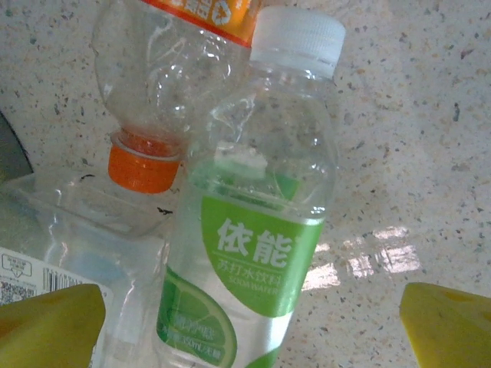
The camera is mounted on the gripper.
Input: If you swept your eyes up from the bottom edge of the picture, which of the green-label bottle near (253, 253) or the orange-capped bottle near (166, 69) would you come to first?
[A] the green-label bottle [B] the orange-capped bottle
Output: A
Input: In standard image coordinates, where y grows downward, which of the orange-capped bottle near (166, 69) or the green-label bottle near (253, 253) has the smaller y value?
[A] the orange-capped bottle [B] the green-label bottle
Output: A
Input: Viewing this image upside down (turned, not mirrored), which side of the orange-capped bottle near (166, 69) is the green-label bottle near (253, 253) on, left or right?
[A] left [B] right
Output: A
Input: Asked which side of the orange-capped bottle near (166, 69) the green-label bottle near (253, 253) is on, which answer would be a lie, right or left?
[A] right [B] left
Output: B
